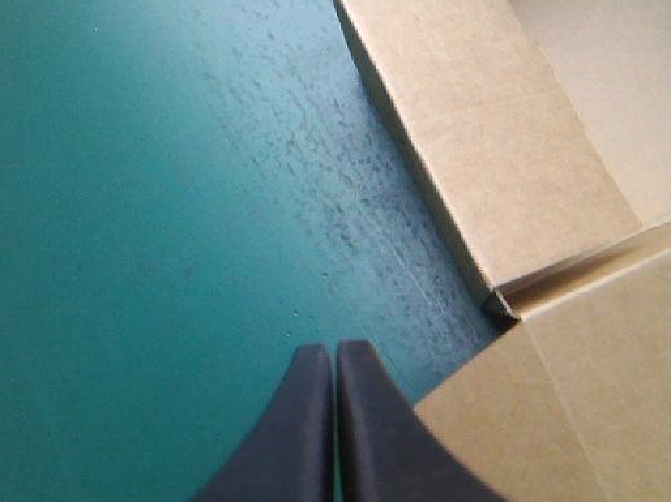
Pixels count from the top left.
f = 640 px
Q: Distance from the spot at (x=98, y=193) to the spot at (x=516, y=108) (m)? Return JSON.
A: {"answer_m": 0.282}
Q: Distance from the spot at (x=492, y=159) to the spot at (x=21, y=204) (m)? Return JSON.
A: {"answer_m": 0.328}
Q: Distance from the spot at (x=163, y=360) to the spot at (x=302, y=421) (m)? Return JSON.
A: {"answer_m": 0.342}
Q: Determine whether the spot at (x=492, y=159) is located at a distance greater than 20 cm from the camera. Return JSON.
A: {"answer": true}
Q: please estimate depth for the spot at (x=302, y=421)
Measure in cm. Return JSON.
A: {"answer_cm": 8.9}
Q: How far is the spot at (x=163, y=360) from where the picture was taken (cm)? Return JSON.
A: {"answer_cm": 41.1}
